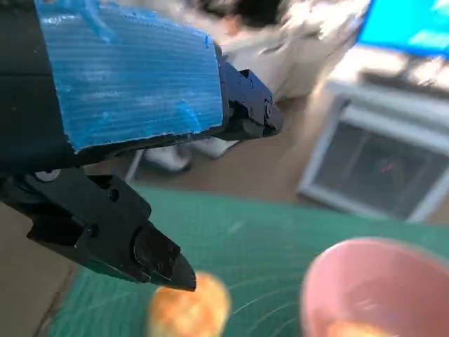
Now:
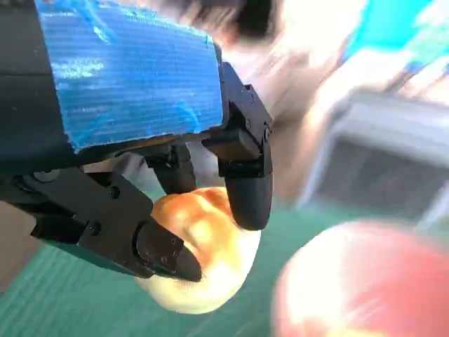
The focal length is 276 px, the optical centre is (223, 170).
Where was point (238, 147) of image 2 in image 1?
moved
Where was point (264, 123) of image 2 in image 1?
moved
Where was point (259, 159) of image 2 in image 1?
moved
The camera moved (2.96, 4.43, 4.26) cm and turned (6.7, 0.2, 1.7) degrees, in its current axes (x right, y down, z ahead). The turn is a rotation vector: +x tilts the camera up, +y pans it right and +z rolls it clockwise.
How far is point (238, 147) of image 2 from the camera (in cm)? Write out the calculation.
Same point in image 1: it moved, so can't triangulate
Depth by eye ~ 11.1 cm
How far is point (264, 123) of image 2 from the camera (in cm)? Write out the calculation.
Same point in image 1: it moved, so can't triangulate
Depth by eye ~ 12.7 cm
